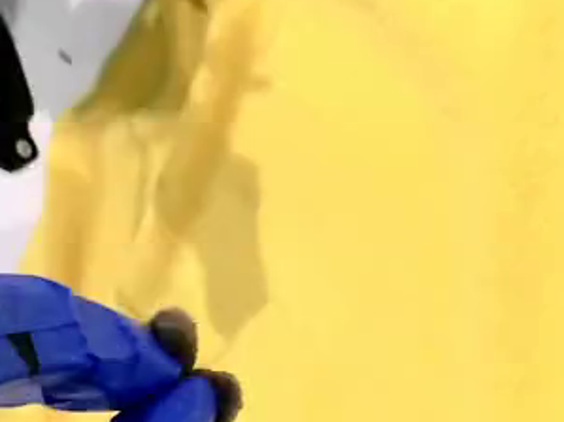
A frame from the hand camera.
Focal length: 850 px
Prompt: Could you estimate how far the surface at (378, 370) is from the camera?
Response: around 27.6 cm

Prompt: What depth would a depth sensor at the camera report for the surface at (461, 136)?
Response: around 26.2 cm

Prompt: The surface at (204, 251) from the surface at (461, 136), distance?
Response: around 12.1 cm

Prompt: What's the distance between the surface at (389, 409) and the surface at (463, 179)?
Response: around 7.7 cm

Prompt: The surface at (463, 179) or the surface at (197, 174): which one is nearer the camera?
Response: the surface at (463, 179)

Prompt: Tell me the distance between the camera and the surface at (248, 178).
Response: around 32.6 cm

Prompt: What depth would a depth sensor at the camera report for the surface at (204, 251)?
Response: around 33.9 cm

